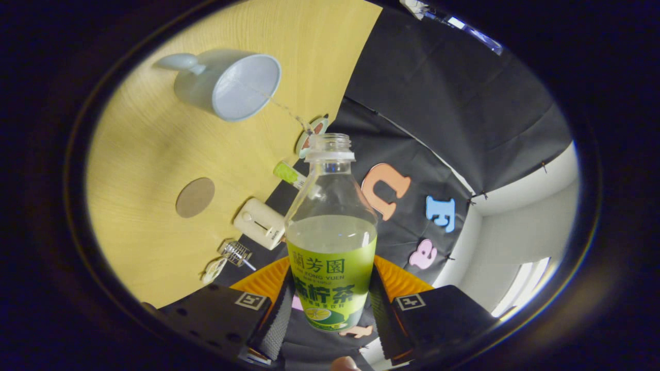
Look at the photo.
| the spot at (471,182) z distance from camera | 100.4cm |
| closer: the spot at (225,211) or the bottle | the bottle |
